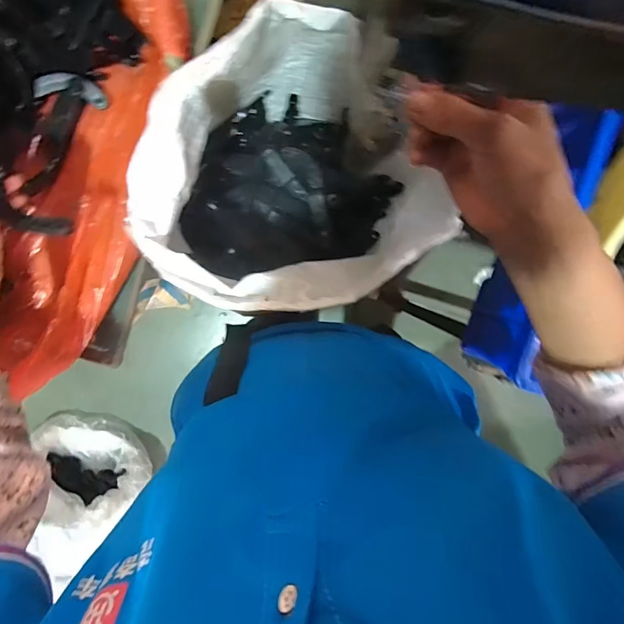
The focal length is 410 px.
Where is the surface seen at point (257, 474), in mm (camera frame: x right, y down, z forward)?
(-32, 93, 241)

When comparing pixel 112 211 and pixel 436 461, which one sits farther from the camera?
pixel 112 211

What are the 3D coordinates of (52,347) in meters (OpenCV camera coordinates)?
(-0.312, 0.043, 0.477)

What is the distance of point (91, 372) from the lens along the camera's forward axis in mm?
1411

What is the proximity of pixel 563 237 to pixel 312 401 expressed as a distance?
20.0 cm

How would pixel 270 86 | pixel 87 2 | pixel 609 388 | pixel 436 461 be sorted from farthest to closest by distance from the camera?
pixel 270 86 → pixel 87 2 → pixel 609 388 → pixel 436 461

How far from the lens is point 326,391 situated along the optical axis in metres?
0.340

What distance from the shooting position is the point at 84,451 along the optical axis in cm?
135.0

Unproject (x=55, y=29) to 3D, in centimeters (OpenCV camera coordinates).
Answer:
(-29.1, -32.1, 43.3)

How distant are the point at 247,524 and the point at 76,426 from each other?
4.560 feet

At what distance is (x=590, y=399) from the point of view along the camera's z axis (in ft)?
0.926

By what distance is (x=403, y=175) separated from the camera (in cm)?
66.5

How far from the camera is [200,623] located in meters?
0.172

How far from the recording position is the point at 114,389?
1430 mm

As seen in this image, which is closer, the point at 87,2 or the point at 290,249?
the point at 87,2

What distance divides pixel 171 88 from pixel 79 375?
4.168 feet

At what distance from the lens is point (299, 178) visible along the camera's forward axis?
0.683m

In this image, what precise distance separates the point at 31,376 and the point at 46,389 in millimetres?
1068

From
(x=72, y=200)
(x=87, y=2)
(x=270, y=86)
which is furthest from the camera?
(x=270, y=86)

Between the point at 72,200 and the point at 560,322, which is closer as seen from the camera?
the point at 560,322

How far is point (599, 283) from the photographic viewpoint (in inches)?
10.59

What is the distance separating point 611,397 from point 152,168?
17.91 inches

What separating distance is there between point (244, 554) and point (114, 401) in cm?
142.8
